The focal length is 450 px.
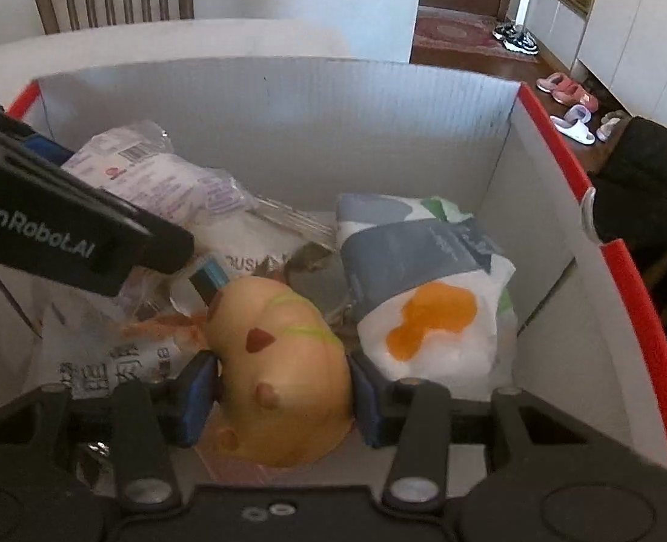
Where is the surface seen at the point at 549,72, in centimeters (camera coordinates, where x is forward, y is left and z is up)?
(220.4, -127.6, 111.4)

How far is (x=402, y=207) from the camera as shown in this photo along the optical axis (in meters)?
0.212

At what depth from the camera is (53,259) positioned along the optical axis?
0.276 feet

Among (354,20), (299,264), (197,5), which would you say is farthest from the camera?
(354,20)

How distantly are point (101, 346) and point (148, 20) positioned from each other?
3.846 ft

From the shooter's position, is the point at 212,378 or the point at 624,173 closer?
the point at 212,378

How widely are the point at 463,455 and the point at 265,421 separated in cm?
11.9

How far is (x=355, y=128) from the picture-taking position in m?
0.242

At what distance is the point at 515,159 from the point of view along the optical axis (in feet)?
0.771

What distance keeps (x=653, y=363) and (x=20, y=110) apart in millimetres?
302

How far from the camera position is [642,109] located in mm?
1588

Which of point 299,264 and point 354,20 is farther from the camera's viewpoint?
point 354,20

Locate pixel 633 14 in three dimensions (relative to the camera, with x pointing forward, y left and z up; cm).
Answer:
(146.6, -141.1, 112.6)

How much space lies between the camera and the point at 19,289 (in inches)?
7.65

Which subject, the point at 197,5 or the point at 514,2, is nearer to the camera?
the point at 197,5

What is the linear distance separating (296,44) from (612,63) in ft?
6.713

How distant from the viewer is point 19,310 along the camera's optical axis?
0.196 m

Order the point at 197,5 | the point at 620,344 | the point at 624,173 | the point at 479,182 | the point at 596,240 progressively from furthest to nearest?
the point at 197,5 → the point at 624,173 → the point at 479,182 → the point at 596,240 → the point at 620,344

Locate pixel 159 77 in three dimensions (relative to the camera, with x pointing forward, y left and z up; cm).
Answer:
(20.6, 8.9, 10.1)

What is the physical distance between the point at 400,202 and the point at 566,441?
6.22 inches

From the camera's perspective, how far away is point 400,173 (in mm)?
268

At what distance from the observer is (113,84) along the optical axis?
205mm

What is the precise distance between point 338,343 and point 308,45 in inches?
16.54
